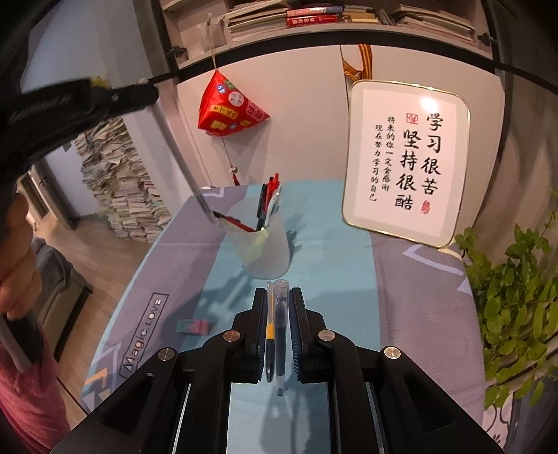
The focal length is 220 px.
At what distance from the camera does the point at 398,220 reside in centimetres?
29.4

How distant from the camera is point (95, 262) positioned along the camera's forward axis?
1329 mm

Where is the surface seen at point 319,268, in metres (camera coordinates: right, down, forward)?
(0.060, 0.043, 0.300)

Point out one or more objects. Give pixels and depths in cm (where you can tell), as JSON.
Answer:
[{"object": "green plant", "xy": [516, 314]}, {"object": "frosted pen cup", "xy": [264, 251], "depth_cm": 26.3}, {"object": "red pouch", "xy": [230, 108], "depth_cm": 46.1}, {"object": "clear cap", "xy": [280, 321]}, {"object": "yellow pen", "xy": [269, 335]}, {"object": "framed calligraphy board", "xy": [406, 164], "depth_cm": 26.1}]

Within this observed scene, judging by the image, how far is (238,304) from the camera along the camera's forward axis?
11.17 inches

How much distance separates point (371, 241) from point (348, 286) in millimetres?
90

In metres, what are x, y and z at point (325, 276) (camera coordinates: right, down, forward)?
(0.066, 0.052, 0.289)

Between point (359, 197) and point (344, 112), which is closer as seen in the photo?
point (359, 197)

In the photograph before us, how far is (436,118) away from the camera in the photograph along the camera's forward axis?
20.9 centimetres

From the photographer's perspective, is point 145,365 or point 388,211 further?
point 388,211

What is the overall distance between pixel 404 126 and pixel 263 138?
0.462 metres

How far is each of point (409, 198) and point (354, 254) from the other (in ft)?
0.399

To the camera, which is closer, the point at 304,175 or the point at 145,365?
the point at 145,365

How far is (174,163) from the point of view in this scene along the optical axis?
68.2cm

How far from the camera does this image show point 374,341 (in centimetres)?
20.9

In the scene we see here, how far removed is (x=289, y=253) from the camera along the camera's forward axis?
31.0 cm

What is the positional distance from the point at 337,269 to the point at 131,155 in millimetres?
1021

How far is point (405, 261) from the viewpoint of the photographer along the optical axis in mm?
272
